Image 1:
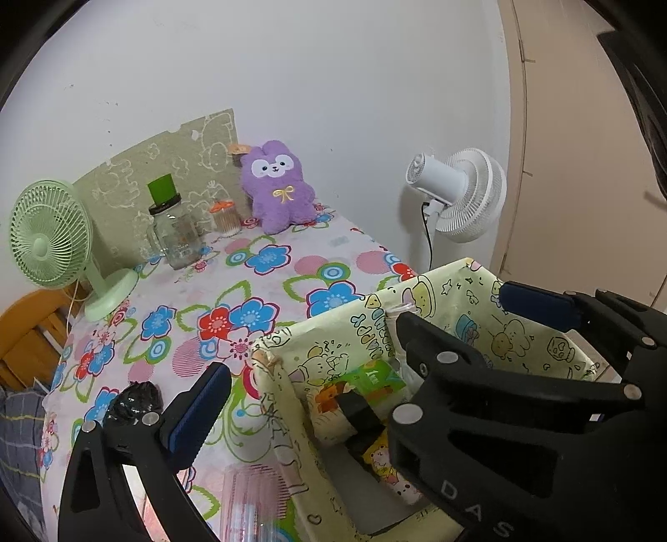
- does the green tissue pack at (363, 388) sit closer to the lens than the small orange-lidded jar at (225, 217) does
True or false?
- true
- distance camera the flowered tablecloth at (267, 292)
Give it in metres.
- 0.359 m
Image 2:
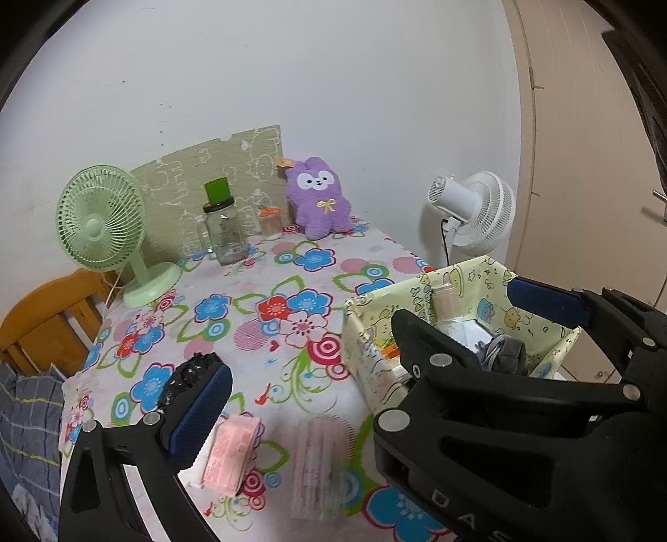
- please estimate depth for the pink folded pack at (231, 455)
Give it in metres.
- 0.197 m
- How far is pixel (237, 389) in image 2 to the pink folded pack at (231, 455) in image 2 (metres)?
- 0.089 m
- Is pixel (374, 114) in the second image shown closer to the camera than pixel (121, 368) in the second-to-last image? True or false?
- false
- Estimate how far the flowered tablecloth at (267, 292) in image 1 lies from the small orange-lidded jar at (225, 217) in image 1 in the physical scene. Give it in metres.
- 0.256 m
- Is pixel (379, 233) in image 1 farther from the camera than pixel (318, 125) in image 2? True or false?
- true
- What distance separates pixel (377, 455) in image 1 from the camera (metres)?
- 0.152 m
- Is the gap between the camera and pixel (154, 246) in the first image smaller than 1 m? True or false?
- true
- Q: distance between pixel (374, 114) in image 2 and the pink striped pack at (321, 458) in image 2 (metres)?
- 0.785 m
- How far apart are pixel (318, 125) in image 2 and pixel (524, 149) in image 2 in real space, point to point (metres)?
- 0.927 m
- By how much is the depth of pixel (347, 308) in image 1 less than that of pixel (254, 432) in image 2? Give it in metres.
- 0.047 m
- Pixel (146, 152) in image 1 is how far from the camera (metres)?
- 0.392 m
